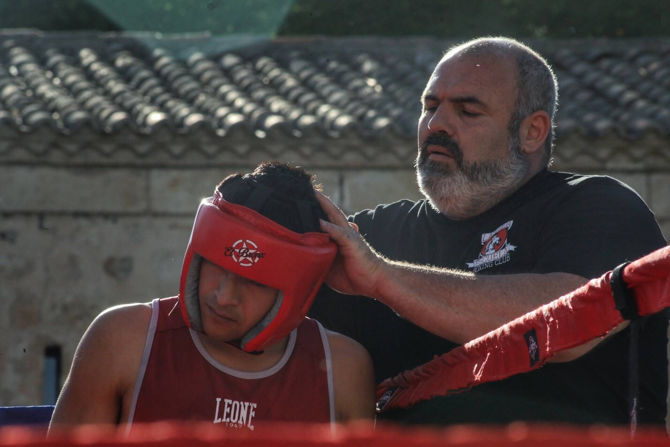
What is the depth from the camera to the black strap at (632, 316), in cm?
317.4
